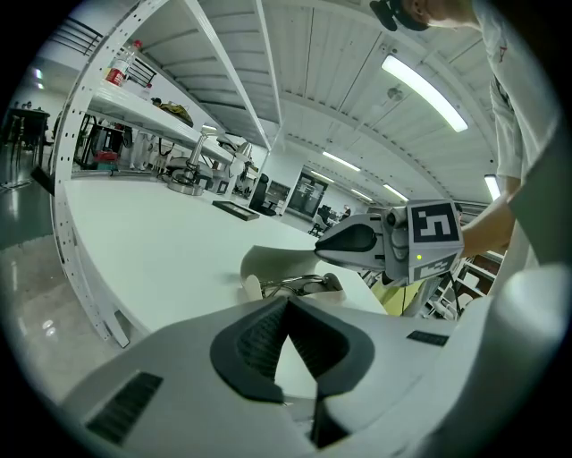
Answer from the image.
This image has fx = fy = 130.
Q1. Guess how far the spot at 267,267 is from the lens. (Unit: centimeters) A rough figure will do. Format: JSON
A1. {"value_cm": 18}

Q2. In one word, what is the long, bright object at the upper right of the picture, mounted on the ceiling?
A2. Light

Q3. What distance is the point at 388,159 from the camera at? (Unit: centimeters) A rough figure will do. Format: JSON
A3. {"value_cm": 271}

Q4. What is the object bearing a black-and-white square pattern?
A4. It is a grey handheld gripper device with a fiducial marker attached to it.

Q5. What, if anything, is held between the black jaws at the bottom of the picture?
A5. Nothing between the jaws

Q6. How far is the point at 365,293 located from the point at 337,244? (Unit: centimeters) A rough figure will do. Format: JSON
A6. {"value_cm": 17}

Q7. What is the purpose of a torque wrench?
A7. A torque wrench is used to tighten a fastener to a specified torque.

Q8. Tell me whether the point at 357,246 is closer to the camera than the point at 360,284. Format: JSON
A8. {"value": true}

